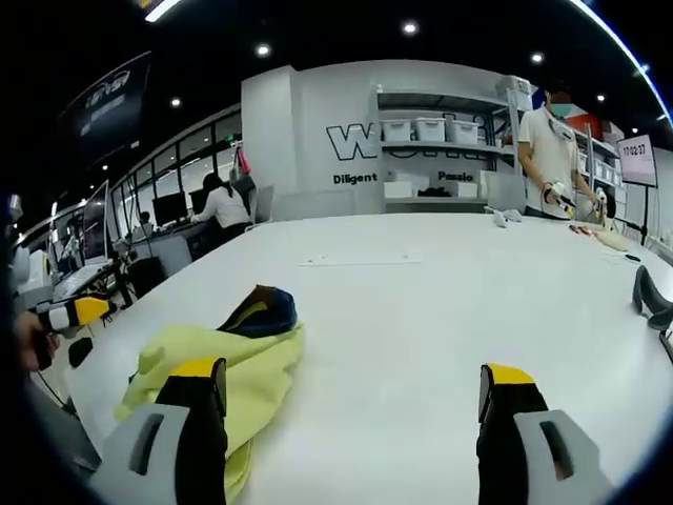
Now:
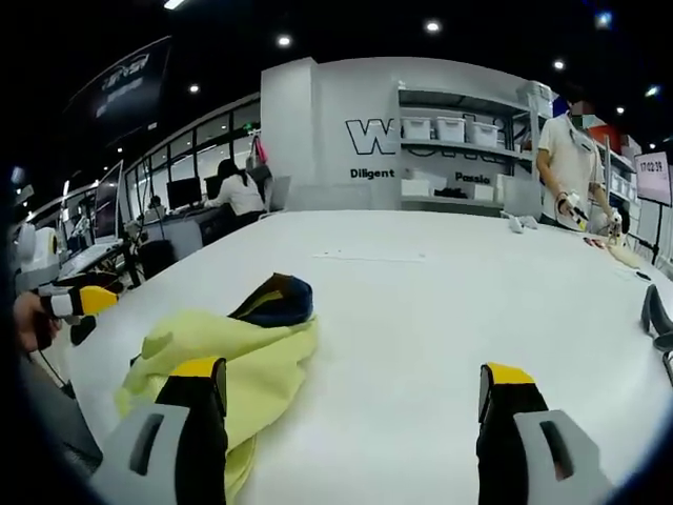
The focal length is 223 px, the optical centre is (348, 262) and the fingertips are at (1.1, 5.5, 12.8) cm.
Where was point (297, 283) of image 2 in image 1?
[278, 293]
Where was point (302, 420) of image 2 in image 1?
[290, 426]
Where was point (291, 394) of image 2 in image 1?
[279, 399]
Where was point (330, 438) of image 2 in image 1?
[319, 441]
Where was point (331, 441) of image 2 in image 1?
[320, 444]
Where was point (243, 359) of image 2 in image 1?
[233, 369]
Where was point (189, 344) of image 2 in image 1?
[182, 358]
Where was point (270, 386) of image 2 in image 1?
[260, 392]
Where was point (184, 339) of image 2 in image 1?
[176, 353]
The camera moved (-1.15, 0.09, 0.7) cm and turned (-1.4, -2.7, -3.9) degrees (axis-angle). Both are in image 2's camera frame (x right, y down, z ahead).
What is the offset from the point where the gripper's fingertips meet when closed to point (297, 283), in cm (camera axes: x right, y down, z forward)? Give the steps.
Match in image 1: (278, 293)
Lens distortion: small
Without the rotation = (278, 293) rotated by (1.4, 2.7, 3.9) degrees = (288, 283)
Parallax in x = 288 - 297 = -9 px, too small to triangulate
Depth ≈ 22.3 cm
Right of the camera = (x - centre x) · depth / focal length = (297 - 348) · 22.3 / 223 = -5.1 cm
Down from the camera = (y - centre y) · depth / focal length = (283 - 262) · 22.3 / 223 = 2.1 cm
From the fingertips = (right, down, depth) - fingertips = (-5.1, 2.1, 22.3) - (1.1, 5.5, 12.8) = (-6.2, -3.4, 9.5) cm
Would closing now pinch that exact spot? no
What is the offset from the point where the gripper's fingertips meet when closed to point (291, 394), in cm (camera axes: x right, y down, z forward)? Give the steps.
Match in image 1: (279, 399)
Lens distortion: too large to triangulate
Depth ≈ 17.2 cm
Right of the camera ≈ -5.1 cm
Down from the camera ≈ 11.9 cm
From the fingertips = (right, down, depth) - fingertips = (-5.1, 11.9, 17.2) - (1.1, 5.5, 12.8) = (-6.2, 6.4, 4.4) cm
Would closing now pinch that exact spot? no
